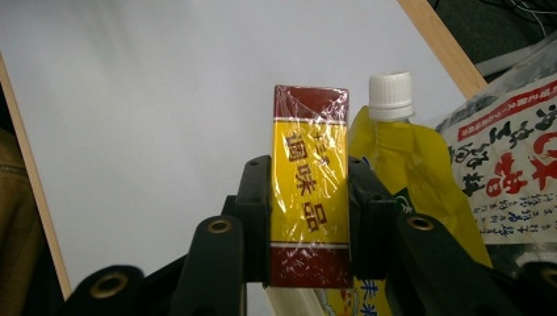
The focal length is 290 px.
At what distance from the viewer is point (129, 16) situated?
35.1 cm

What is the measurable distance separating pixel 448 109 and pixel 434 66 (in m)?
0.068

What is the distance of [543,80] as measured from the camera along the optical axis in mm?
173

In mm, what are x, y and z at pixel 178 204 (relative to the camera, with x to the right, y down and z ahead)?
(-103, 48, 293)

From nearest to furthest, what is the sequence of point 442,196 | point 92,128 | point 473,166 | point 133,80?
point 442,196 < point 473,166 < point 92,128 < point 133,80

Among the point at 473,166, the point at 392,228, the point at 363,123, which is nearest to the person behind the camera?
the point at 392,228

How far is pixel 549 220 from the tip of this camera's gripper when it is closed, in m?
0.133

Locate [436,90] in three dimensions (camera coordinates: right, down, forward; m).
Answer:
(0.219, -0.093, 0.391)

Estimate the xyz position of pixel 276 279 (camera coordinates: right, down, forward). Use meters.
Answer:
(0.000, 0.036, 0.085)

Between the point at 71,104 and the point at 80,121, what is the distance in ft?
0.076

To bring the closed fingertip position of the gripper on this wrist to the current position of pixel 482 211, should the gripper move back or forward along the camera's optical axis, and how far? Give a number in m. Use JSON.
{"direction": "forward", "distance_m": 0.065}

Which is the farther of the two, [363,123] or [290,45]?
[290,45]

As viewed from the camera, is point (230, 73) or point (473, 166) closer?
point (473, 166)

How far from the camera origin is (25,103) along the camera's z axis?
0.301 m

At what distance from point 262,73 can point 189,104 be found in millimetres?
97

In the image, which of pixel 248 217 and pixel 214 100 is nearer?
pixel 248 217

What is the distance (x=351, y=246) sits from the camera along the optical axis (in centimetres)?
8.6

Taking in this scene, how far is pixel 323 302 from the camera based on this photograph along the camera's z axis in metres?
0.222

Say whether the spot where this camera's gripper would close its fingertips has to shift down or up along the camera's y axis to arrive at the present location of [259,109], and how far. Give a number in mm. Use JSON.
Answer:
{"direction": "up", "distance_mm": 64}

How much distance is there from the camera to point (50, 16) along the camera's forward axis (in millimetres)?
335

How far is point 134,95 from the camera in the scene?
321 mm

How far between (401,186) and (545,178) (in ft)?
0.263

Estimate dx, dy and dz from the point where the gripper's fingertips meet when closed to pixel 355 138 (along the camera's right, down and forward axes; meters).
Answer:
(0.041, -0.019, 0.072)

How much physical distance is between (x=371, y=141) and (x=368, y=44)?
28.2 centimetres

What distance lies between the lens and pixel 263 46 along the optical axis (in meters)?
0.369

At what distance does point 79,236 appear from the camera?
27.0 cm

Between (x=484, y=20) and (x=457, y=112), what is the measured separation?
1.673m
